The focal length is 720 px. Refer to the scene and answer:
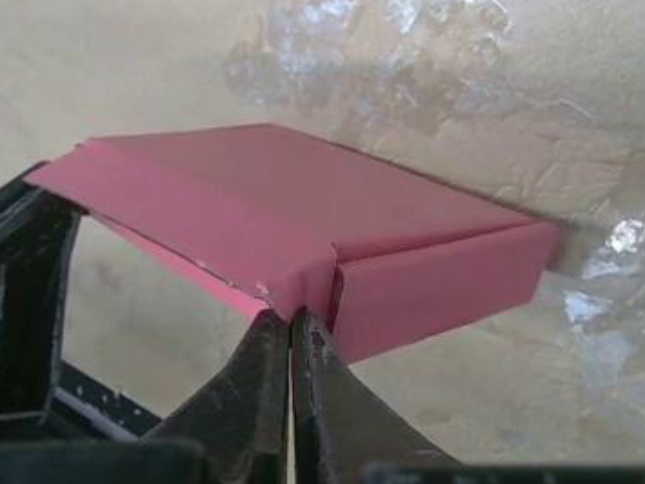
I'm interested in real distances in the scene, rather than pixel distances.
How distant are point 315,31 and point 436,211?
0.097 metres

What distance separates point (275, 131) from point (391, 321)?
0.118 meters

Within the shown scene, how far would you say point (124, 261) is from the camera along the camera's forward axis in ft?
1.232

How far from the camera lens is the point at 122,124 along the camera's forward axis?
350 millimetres

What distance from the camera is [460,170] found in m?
0.233

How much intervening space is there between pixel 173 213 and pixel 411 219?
60mm

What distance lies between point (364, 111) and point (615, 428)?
0.130m

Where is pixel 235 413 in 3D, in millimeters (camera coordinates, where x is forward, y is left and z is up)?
(89, 11, -21)

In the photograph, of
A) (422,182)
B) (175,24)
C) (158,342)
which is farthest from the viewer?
(158,342)

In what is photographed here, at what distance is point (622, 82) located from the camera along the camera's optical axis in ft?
0.638

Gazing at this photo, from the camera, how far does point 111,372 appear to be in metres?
0.408

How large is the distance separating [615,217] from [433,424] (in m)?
0.103

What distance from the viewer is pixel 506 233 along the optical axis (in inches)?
7.71

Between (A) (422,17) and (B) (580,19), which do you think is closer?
(B) (580,19)

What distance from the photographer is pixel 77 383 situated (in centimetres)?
44.0

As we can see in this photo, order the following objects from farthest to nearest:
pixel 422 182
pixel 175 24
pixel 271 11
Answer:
1. pixel 175 24
2. pixel 271 11
3. pixel 422 182

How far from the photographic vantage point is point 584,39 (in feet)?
0.651

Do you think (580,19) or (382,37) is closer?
(580,19)

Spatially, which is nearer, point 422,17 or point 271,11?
point 422,17

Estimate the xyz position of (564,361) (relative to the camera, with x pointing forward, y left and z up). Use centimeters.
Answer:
(22.3, -7.4, -3.7)

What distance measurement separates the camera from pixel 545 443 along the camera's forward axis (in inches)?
9.19

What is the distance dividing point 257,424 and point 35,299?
0.168m

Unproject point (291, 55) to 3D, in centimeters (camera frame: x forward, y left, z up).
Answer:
(26.9, 1.2, 7.0)
